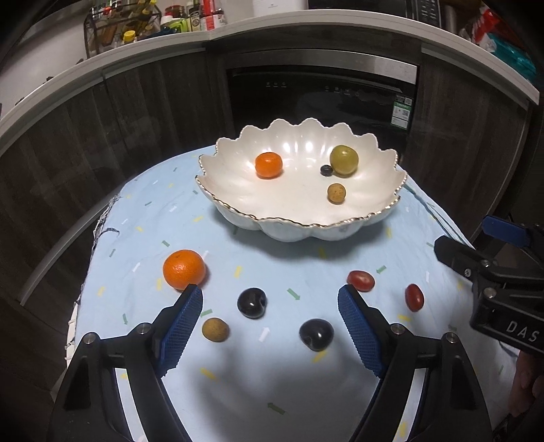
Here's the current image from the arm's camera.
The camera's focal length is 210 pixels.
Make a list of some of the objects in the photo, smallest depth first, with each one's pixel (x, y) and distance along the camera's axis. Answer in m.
1. black plum: [317, 334], 0.151 m
2. red cherry tomato: [414, 299], 0.166 m
3. black plum: [252, 302], 0.178 m
4. red cherry tomato: [363, 281], 0.189 m
5. white scalloped bowl: [301, 203], 0.285 m
6. green round fruit: [344, 160], 0.293 m
7. black built-in oven: [375, 95], 0.377 m

